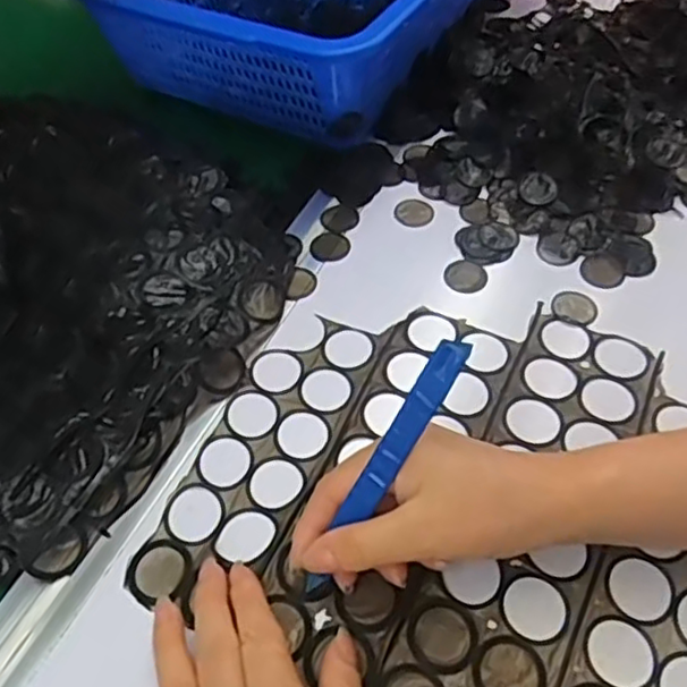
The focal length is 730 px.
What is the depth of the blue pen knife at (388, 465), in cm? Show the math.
Edges: (459, 342), (307, 592)
Actual size across the view ≈ 13.4 cm
Size in pixels = √((459 - 307)² + (592 - 342)²) = 293 px
Distance from the camera = focal length × actual size / size in pixels = 730 × 13.4 / 293 = 33.4 cm
